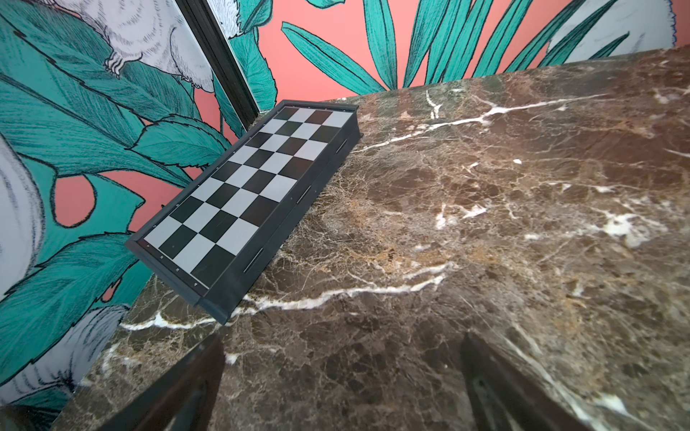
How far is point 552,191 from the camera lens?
7.83 inches

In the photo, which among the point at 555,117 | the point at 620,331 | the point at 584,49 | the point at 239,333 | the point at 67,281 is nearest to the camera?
the point at 620,331

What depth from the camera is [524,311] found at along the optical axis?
0.15 meters

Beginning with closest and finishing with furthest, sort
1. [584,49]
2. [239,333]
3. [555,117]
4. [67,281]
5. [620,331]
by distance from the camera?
[620,331], [239,333], [67,281], [555,117], [584,49]

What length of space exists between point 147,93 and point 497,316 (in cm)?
41.8

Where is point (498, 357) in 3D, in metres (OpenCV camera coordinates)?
(0.051, 0.044, 0.077)

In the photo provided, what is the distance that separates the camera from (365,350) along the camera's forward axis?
0.16 metres

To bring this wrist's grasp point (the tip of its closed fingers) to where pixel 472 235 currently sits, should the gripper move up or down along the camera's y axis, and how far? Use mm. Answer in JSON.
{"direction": "up", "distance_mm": 31}

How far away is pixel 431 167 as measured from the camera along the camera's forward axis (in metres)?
0.25

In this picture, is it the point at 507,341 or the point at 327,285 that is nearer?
the point at 507,341

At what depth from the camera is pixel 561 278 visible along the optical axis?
0.16 m

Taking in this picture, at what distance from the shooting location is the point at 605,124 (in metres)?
0.23

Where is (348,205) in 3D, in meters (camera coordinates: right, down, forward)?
(0.010, -0.004, 0.244)

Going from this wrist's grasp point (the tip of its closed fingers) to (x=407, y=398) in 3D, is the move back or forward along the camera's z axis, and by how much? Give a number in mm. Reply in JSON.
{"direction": "forward", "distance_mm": 43}

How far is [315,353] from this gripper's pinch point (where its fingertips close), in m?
0.08

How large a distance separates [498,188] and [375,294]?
0.14 metres

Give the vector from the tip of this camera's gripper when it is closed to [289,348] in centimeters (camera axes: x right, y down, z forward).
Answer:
(-3.5, 4.2, 7.6)

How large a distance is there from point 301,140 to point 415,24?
23.6 centimetres

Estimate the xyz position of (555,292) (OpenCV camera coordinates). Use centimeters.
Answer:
(13.9, 5.0, 15.4)

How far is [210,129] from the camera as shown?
1.300 ft

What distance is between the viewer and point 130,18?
283 millimetres

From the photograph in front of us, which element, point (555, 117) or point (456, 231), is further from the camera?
point (555, 117)

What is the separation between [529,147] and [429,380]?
0.22m

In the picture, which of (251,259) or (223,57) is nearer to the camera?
(251,259)

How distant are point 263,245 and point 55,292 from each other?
0.637 ft

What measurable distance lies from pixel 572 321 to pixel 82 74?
44.5 centimetres

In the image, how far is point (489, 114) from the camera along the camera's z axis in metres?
0.28
